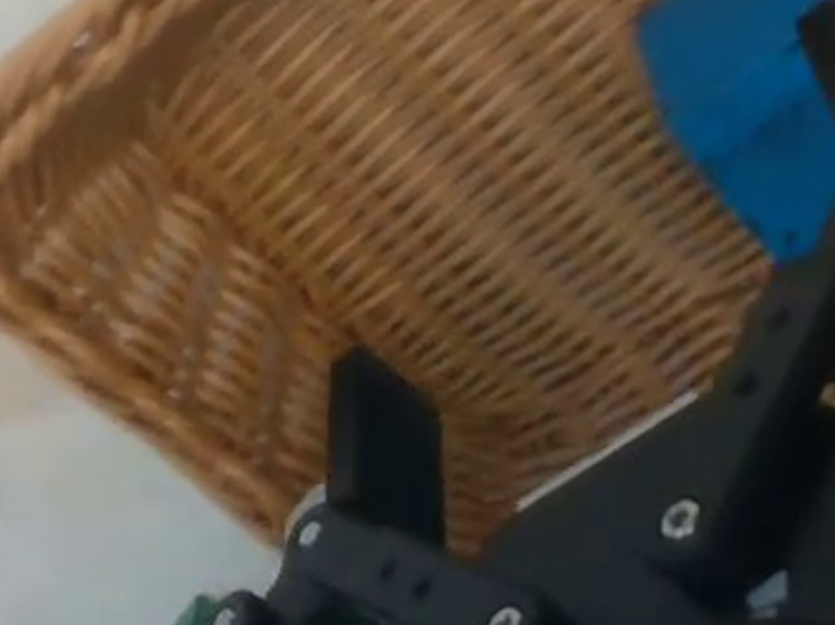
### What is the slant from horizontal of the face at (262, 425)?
about 67°

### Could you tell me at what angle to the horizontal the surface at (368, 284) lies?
about 3°

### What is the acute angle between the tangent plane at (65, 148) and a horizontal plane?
about 69°

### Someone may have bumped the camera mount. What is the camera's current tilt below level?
about 57°

